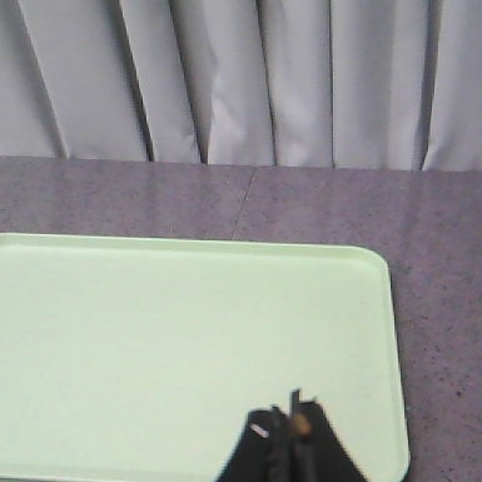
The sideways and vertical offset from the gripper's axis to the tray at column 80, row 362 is 14 cm to the left and 13 cm down.
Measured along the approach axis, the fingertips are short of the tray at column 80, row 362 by 29 cm.
